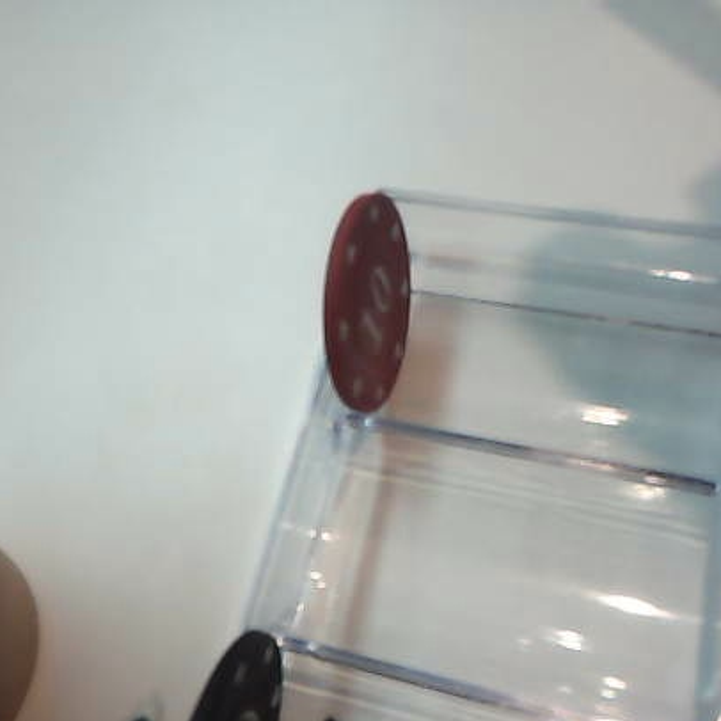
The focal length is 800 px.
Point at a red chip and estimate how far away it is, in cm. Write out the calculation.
Location: (370, 270)
Opposite edges: (366, 196), (366, 411)
Apparent span = 411 - 196 = 215 px
True span ≈ 3.7 cm
Depth = focal length × true span / apparent span = 800 × 3.7 / 215 = 13.8 cm
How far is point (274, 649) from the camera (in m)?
0.120
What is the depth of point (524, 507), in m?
0.145
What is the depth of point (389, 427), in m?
0.155
